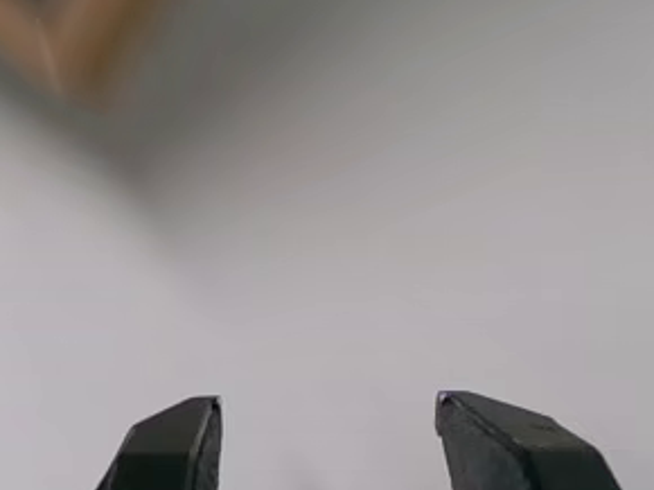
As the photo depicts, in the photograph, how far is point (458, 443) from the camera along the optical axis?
9.5 cm

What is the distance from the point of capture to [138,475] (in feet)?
0.240

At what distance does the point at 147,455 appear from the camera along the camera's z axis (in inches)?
2.98

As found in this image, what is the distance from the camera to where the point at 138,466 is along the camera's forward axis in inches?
2.92

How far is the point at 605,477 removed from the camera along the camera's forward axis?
74 mm

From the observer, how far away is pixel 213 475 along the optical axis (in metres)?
0.088

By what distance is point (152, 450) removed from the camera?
7.7 centimetres
